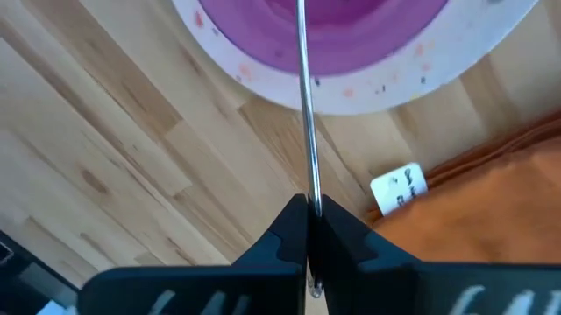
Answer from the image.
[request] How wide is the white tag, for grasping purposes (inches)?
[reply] 1.5 inches.
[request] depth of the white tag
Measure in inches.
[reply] 8.0 inches.
